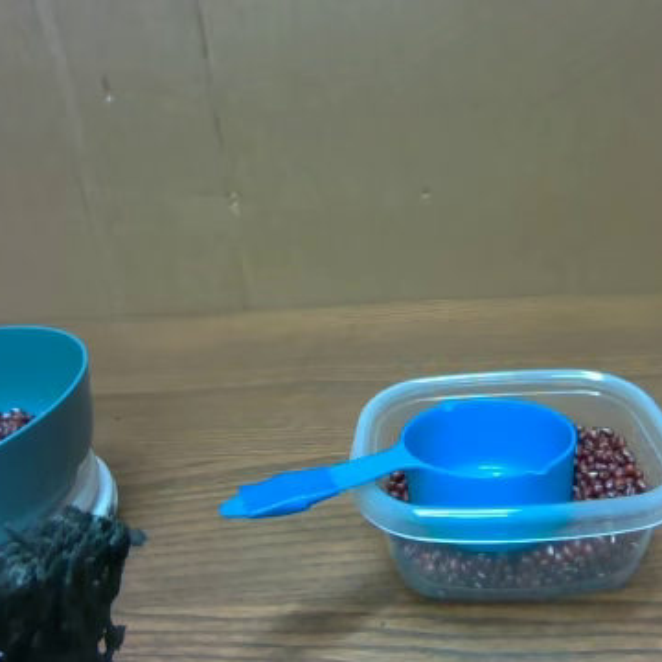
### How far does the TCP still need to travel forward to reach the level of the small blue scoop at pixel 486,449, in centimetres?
21 cm.

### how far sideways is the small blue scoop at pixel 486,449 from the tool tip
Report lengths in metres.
Right 0.04 m.

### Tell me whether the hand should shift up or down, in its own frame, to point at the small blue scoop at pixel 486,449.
Down.

